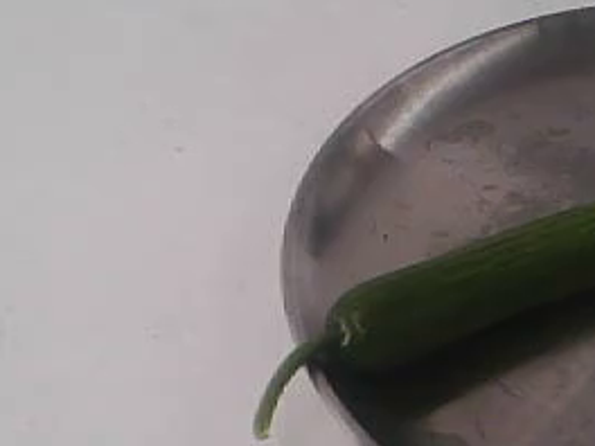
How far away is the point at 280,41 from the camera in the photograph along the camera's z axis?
18.41 inches

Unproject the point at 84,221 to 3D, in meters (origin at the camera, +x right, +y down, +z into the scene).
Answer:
(-0.072, 0.000, 0.382)

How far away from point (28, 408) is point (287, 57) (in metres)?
0.199

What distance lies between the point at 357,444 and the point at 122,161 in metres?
0.171

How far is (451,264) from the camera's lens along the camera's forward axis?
0.991 feet

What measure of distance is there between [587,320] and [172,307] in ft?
0.409

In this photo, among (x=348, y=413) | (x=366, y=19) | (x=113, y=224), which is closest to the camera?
(x=348, y=413)

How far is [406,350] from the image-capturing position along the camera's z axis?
0.294 metres

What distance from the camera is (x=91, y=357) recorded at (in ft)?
1.078

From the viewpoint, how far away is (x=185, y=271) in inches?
13.98

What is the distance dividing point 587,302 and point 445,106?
10.3 centimetres

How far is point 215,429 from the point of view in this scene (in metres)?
0.301

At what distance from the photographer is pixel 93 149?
16.38 inches

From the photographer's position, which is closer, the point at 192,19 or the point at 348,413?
the point at 348,413

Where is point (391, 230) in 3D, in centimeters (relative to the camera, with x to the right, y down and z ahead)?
(2.9, 0.2, 34.5)

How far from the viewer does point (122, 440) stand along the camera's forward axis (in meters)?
0.302

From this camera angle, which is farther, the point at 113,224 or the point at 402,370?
the point at 113,224

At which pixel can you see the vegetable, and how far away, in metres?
[526, 275], 0.304 metres
